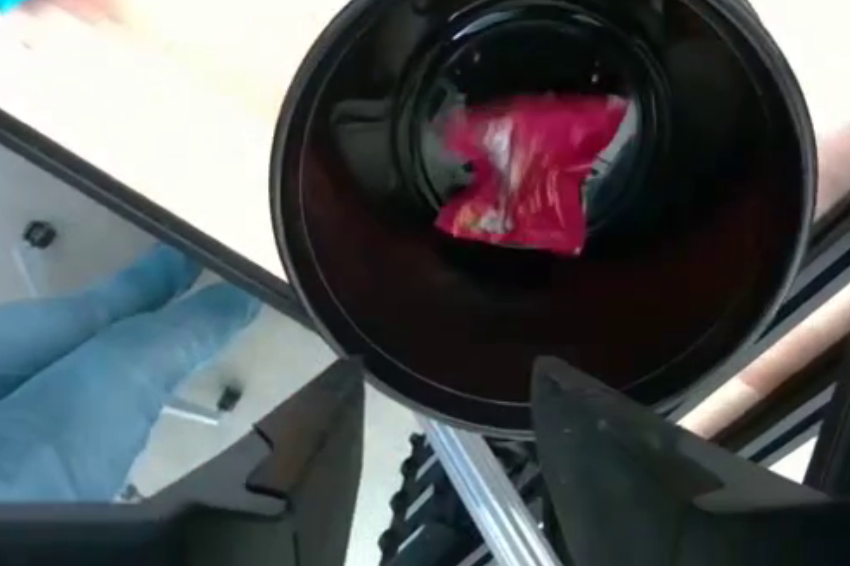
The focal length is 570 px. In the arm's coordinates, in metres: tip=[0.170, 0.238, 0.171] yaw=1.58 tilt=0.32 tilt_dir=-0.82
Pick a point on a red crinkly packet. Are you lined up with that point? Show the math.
Red crinkly packet: at (525, 172)
Going straight down, the gripper lands at: (524, 138)
Offset right in the image: about 0.002 m
Offset up in the image: about -0.013 m
Image right, in the arm's axes = (cos(yaw), sin(yaw)) = (cos(1.58), sin(1.58)) = (-0.009, 1.000)
Image up, in the arm's axes = (-sin(yaw), cos(yaw)) = (-1.000, -0.009)
Move = offset right * image right + offset up * image up = 0.002 * (-0.009, 1.000) + (-0.013) * (-1.000, -0.009) = (0.013, 0.002) m
Goal = tip + move = (0.170, 0.238) + (0.013, 0.002) = (0.183, 0.240) m
Length of the move = sqrt(0.013^2 + 0.002^2) = 0.013 m
Lined up (within 0.02 m)? 0.013 < 0.02, so yes
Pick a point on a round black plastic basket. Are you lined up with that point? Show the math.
Round black plastic basket: at (759, 260)
Going straight down, the gripper lands at: (524, 138)
Offset right in the image: about 0.072 m
Offset up in the image: about -0.002 m
Image right, in the arm's axes = (cos(yaw), sin(yaw)) = (cos(1.58), sin(1.58)) = (-0.009, 1.000)
Image up, in the arm's axes = (-sin(yaw), cos(yaw)) = (-1.000, -0.009)
Move = offset right * image right + offset up * image up = 0.072 * (-0.009, 1.000) + (-0.002) * (-1.000, -0.009) = (0.001, 0.072) m
Goal = tip + move = (0.170, 0.238) + (0.001, 0.072) = (0.171, 0.310) m
Length of the move = sqrt(0.001^2 + 0.072^2) = 0.072 m
Lined up (within 0.02 m)? 0.072 >= 0.02, so no
